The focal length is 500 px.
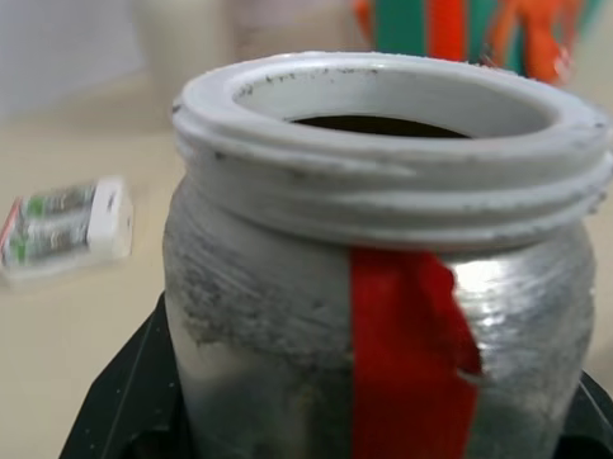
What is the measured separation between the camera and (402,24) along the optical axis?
298 mm

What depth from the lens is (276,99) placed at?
0.065 m

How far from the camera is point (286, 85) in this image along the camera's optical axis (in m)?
0.065

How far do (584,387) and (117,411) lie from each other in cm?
6.2

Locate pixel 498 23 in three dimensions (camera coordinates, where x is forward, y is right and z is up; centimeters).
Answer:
(30.4, 11.4, 12.4)

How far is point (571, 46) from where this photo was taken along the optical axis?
1.063ft

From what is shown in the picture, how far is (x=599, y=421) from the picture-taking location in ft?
0.206

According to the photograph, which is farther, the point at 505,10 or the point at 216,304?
the point at 505,10

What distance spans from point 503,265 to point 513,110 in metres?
0.020

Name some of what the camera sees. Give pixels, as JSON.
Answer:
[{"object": "red strip", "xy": [402, 386]}]

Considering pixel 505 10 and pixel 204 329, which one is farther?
pixel 505 10

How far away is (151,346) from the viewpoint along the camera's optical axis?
6.8 cm

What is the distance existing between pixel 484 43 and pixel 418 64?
27.2cm

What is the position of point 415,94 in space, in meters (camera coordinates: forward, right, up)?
(0.068, 0.014, 0.018)

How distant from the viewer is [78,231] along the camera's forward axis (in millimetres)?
304

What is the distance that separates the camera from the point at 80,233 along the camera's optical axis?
300 millimetres

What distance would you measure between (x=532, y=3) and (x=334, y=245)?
317 millimetres
